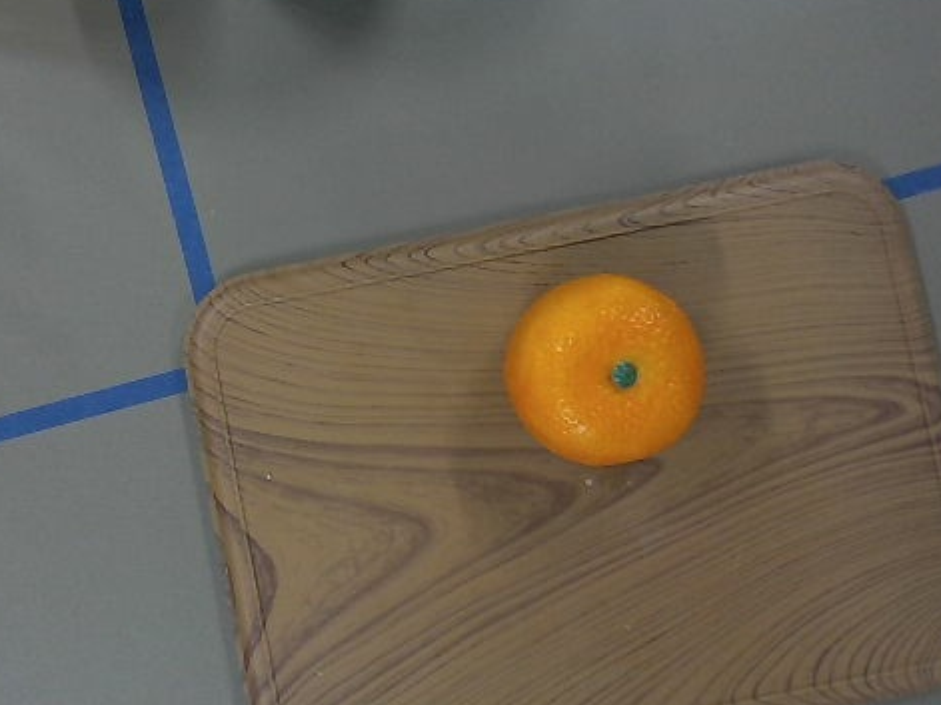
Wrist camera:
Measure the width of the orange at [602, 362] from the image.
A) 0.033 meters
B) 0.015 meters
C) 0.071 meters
C) 0.071 meters
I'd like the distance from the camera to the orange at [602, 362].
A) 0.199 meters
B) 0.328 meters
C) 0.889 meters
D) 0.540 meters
B) 0.328 meters
